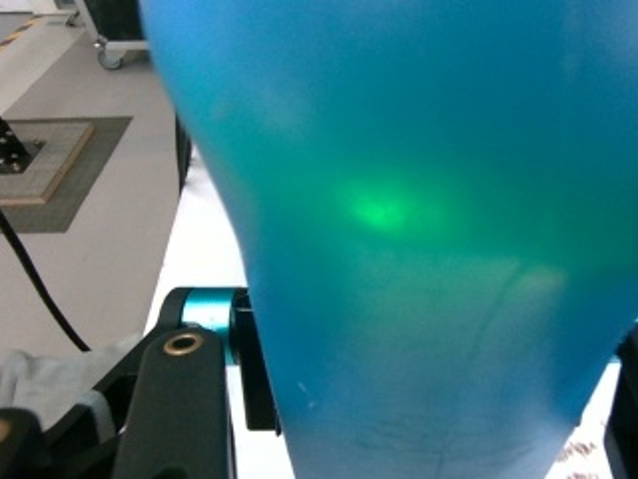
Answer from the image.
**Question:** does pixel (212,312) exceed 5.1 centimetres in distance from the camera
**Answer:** Yes.

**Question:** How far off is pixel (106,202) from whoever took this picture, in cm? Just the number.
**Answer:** 154

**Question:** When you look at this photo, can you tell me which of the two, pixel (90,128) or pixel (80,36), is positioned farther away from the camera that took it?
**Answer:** pixel (80,36)

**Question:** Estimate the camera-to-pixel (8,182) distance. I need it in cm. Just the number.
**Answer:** 162

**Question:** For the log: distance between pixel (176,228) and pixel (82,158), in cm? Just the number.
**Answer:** 162

